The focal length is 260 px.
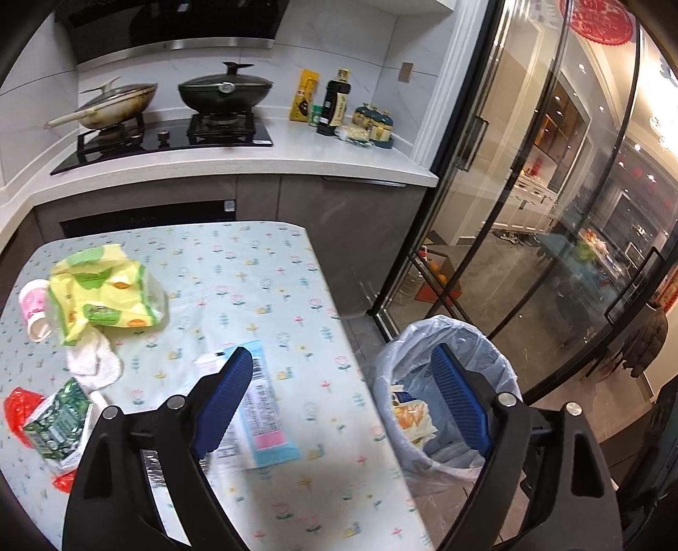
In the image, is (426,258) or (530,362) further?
(426,258)

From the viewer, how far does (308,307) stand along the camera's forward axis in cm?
36.3

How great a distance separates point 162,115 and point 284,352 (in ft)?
3.669

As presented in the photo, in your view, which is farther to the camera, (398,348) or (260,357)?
(398,348)

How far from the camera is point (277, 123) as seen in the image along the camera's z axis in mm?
912

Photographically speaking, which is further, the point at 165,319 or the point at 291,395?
the point at 165,319

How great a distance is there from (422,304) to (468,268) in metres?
0.434

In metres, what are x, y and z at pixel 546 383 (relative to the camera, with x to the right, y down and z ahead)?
(0.592, 0.311, 0.525)

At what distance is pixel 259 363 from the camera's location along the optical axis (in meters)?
0.285

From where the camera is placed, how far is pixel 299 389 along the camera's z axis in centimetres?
27.2

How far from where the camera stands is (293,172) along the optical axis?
0.636 metres

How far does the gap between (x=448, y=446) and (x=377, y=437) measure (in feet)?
0.859

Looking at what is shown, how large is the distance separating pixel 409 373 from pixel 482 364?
0.521ft

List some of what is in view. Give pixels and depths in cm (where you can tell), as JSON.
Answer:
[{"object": "flower-patterned table", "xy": [254, 271], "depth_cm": 39.0}, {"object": "pan", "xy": [114, 101]}, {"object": "yellow-green wrapper", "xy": [110, 292]}, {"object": "green packet", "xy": [59, 419]}, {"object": "white tissue", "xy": [95, 360]}, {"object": "red bag", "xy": [21, 407]}]

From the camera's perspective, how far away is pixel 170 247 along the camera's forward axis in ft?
1.255

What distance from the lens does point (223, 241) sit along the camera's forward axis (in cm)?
42.5

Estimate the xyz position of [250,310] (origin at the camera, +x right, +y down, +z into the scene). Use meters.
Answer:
(-0.121, 0.048, 0.335)

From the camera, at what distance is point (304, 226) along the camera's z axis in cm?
78.9
